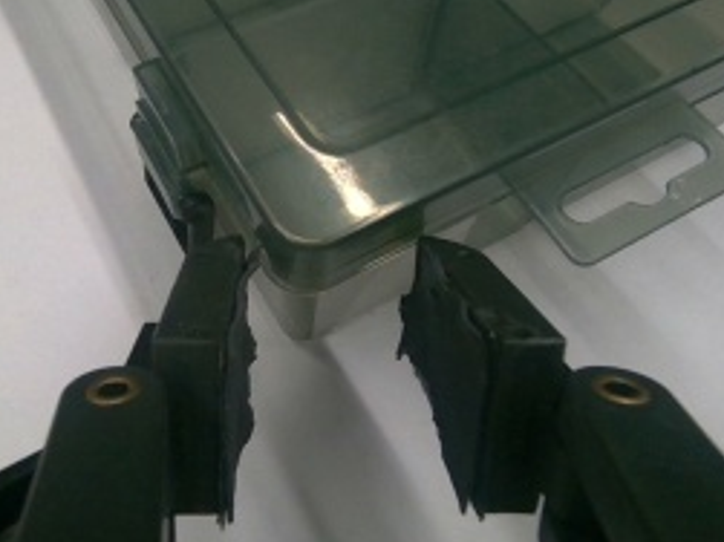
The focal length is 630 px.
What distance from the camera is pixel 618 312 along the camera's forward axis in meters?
0.145

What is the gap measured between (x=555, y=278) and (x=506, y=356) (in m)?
0.078

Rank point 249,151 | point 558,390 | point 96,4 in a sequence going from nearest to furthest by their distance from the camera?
point 558,390
point 249,151
point 96,4

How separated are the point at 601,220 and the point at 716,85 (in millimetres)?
40

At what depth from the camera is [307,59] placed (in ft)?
0.355

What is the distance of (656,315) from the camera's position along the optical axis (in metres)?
0.146

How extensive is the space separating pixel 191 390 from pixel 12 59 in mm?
136

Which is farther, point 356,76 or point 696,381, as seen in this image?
point 696,381

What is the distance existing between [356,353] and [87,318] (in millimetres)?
57

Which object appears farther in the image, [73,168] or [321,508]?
[73,168]

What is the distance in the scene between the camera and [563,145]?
0.360ft

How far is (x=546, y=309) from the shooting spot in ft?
0.469

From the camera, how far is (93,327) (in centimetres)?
12.7

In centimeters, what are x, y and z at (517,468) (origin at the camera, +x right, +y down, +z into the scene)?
(1.8, 2.4, 7.9)

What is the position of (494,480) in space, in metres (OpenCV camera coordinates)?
(0.016, 0.025, 0.079)

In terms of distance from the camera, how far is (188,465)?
6.9cm

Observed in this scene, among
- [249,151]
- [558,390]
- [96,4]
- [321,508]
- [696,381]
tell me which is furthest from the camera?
[96,4]

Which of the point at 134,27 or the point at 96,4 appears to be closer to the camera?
the point at 134,27

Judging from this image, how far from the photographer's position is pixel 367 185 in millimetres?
96

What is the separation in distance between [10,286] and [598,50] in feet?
0.415

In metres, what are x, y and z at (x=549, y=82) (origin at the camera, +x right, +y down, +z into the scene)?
(0.032, -0.032, 0.111)

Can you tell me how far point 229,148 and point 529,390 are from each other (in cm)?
5.6

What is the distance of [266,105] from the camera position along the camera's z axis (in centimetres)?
10.1
